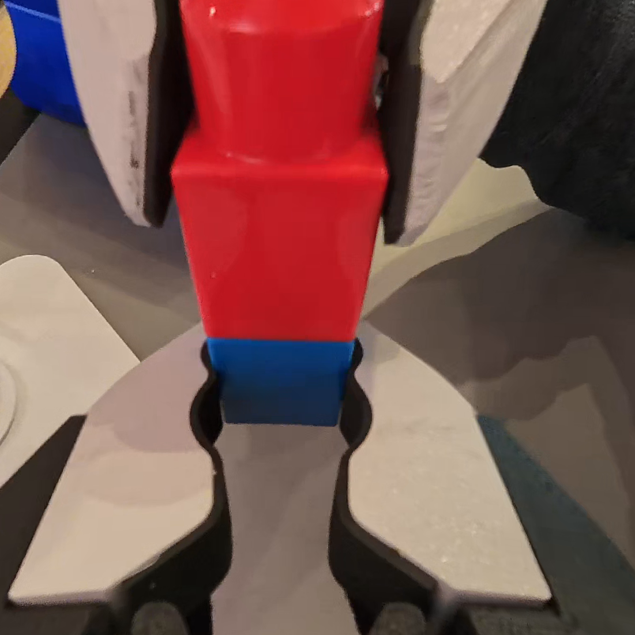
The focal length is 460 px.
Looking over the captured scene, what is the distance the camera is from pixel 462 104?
0.071 metres

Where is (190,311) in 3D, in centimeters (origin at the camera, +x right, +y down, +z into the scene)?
(-9.5, -0.1, 33.4)

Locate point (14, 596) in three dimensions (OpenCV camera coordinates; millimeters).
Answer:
(-40, 37, 54)

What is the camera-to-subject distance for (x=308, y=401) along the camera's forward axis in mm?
113

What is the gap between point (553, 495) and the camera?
76 mm

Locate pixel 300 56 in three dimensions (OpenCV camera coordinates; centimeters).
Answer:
(-0.3, -3.1, 6.0)

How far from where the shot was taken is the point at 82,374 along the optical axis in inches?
11.81

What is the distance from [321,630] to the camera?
24.2 centimetres

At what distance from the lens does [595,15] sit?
9.72 inches

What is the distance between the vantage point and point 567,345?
1.132 feet

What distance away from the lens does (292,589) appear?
0.821 ft

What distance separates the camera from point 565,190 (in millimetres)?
326
